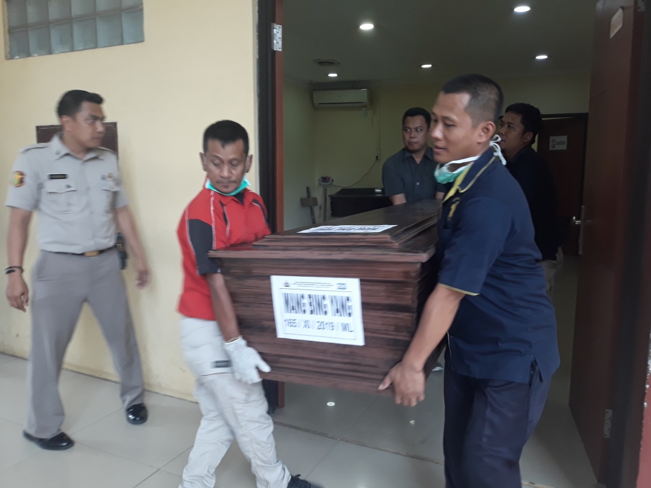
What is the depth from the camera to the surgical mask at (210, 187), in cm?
167.0
